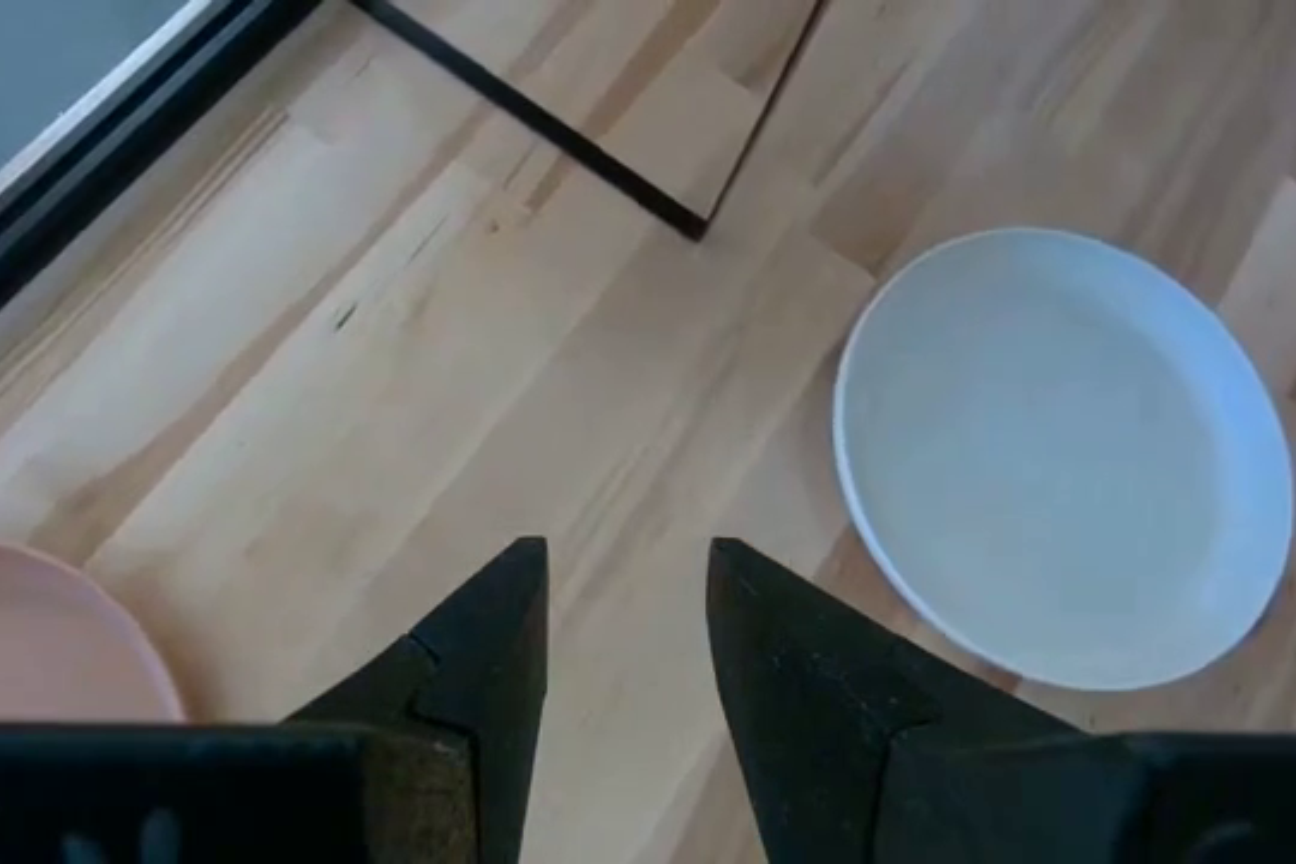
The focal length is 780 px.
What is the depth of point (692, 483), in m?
0.310
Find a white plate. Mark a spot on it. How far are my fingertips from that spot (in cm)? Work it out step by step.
Where the fingertips would meet: at (639, 574), depth ≈ 11.0 cm
White plate: at (1059, 445), depth ≈ 32.5 cm
Forward = object depth - fingertip depth = 32.5 - 11.0 = 21.5 cm
Right of the fingertips ≈ 19.8 cm
Down from the fingertips ≈ -1.6 cm
Total distance = √(forward² + right² + down²) = √(21.5² + 19.8² + (-1.6)²) = 29.3 cm
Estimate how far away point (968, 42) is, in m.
0.377
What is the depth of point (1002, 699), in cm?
6.4
